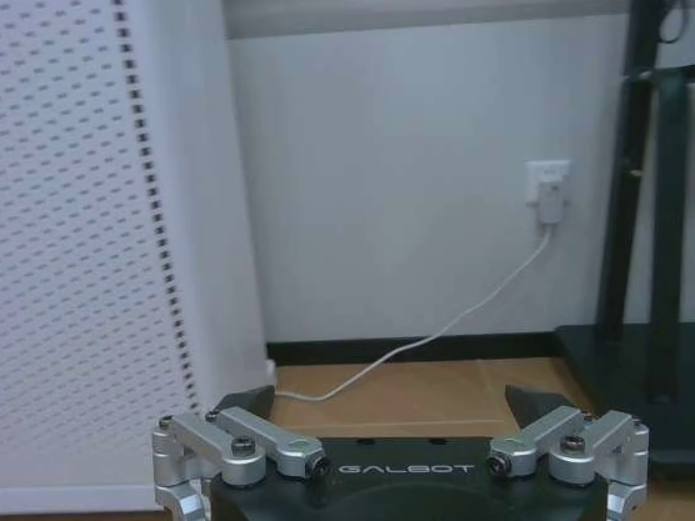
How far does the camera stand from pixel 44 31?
0.491m

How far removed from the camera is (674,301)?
73.3 centimetres

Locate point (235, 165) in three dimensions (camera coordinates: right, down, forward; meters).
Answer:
(-0.169, -0.143, 0.759)

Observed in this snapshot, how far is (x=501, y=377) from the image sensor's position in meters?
1.022

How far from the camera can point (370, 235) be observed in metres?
1.042

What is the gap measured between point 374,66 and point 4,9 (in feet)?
1.989

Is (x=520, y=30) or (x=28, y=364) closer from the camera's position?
(x=28, y=364)

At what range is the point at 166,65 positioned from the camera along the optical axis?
521 millimetres

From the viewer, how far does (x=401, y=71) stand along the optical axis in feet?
3.099

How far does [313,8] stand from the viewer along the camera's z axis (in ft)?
3.022

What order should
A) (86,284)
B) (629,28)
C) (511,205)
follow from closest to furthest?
(86,284) < (629,28) < (511,205)

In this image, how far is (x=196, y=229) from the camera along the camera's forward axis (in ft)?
1.898

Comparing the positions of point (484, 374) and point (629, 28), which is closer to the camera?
point (629, 28)

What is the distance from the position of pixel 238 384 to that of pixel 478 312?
0.580m

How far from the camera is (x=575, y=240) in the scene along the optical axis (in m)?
1.017

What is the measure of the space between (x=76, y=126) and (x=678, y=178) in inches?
31.11

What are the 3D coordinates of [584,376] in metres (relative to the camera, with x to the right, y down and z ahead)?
(0.423, 0.208, 0.856)

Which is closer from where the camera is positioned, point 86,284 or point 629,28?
point 86,284

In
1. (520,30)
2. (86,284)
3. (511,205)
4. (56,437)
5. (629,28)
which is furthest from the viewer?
(511,205)

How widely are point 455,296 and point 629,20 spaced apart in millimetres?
589

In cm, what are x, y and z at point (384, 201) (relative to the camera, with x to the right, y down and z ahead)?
(7.6, -12.0, 101.9)

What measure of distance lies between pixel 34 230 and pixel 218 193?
0.214 m

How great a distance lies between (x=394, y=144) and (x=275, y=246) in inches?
12.86
